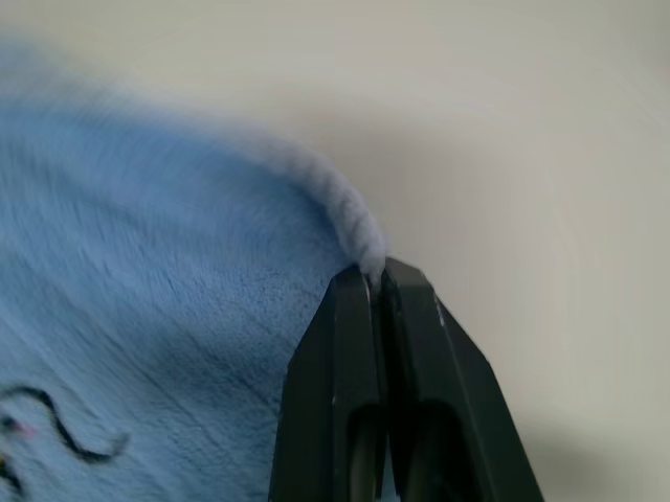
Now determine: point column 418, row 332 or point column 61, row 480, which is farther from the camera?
Point column 61, row 480 is more distant.
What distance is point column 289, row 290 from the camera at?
3.8 inches or so.
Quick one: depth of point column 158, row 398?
The depth is 3.8 inches.
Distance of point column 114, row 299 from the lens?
About 4.0 inches.
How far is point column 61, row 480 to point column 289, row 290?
About 2.7 inches apart.
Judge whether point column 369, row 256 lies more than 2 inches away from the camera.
yes
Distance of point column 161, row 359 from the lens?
It's 3.8 inches away.
